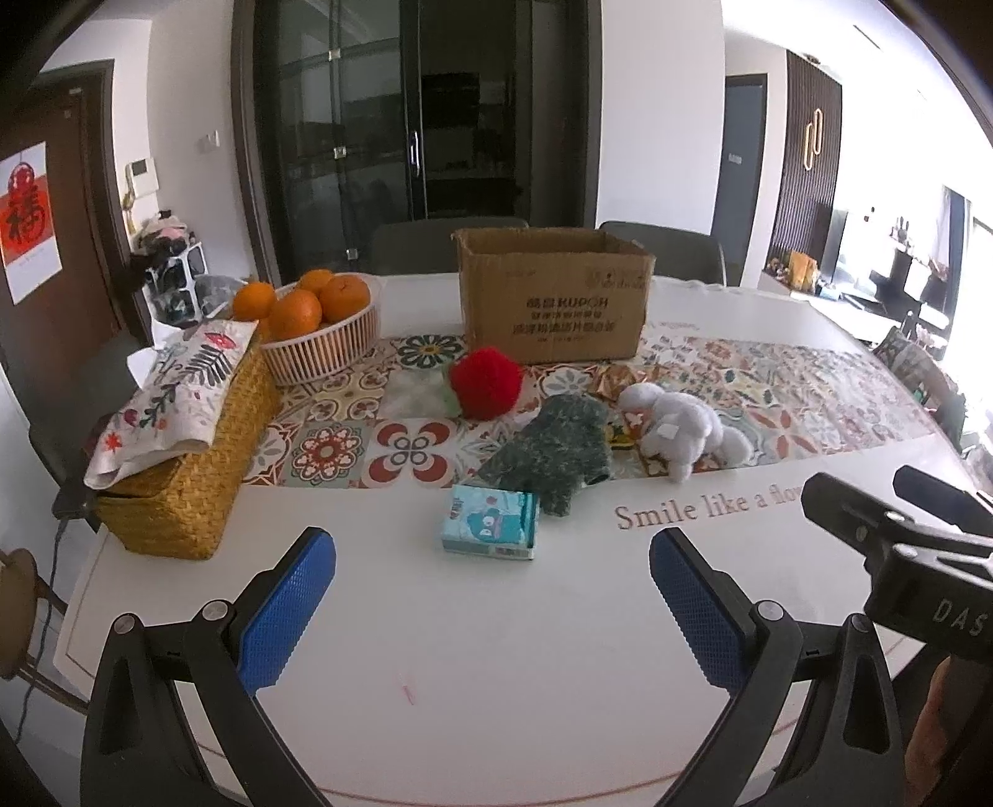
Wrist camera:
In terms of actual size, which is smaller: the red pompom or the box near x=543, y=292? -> the red pompom
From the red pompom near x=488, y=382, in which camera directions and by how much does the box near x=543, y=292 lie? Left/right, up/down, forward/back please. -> right by 6 centimetres / up by 11 centimetres / forward by 4 centimetres
